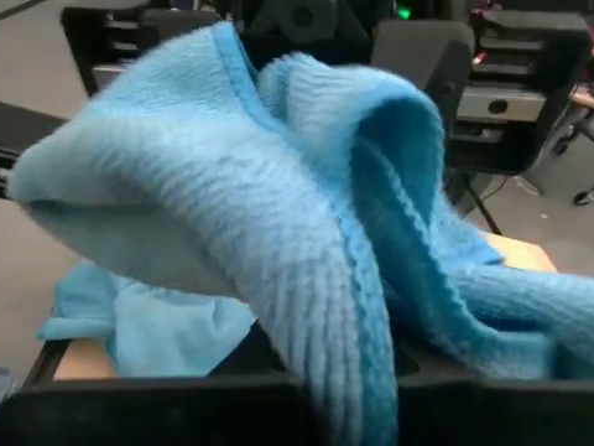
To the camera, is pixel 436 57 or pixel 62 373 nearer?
pixel 436 57

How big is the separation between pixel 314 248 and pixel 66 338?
0.364m

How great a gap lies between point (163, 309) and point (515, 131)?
0.300m

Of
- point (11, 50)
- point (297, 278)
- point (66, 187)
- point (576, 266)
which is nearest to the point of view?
point (297, 278)

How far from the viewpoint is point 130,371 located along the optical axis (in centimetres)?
31.4

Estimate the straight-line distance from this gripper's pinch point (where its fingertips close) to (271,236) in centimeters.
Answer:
5.2

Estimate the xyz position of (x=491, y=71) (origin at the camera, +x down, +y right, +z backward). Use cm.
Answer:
(-5.1, 6.5, -13.6)

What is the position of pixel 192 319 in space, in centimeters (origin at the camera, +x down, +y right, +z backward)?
(8.5, -9.3, -34.9)

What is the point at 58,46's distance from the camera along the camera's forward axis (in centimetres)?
238.9

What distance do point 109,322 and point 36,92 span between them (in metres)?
2.128

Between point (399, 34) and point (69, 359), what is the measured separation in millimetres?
371

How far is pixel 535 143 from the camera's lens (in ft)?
0.465

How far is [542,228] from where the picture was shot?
2.657m

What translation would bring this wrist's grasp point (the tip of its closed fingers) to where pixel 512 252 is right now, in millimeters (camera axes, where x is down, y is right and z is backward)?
(32, 371, -602)

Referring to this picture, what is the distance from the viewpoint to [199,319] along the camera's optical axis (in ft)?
1.158

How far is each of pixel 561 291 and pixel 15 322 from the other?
1.410m

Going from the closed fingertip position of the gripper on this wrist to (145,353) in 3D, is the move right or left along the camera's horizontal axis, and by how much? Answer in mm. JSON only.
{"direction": "left", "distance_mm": 130}

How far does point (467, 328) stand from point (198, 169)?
0.054 meters

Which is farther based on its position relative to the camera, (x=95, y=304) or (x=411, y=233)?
(x=95, y=304)

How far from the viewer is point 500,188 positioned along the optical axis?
9.580ft

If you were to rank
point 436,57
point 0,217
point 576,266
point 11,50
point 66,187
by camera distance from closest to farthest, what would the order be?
1. point 66,187
2. point 436,57
3. point 0,217
4. point 11,50
5. point 576,266

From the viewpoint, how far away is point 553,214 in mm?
2866

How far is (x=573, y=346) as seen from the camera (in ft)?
0.234

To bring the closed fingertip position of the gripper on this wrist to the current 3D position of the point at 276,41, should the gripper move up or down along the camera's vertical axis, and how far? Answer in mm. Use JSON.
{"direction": "up", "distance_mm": 78}

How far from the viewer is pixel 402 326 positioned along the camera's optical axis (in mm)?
76

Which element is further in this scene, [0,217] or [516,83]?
[0,217]

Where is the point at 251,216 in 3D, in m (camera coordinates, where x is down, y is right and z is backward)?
(-0.001, -0.007, -0.063)
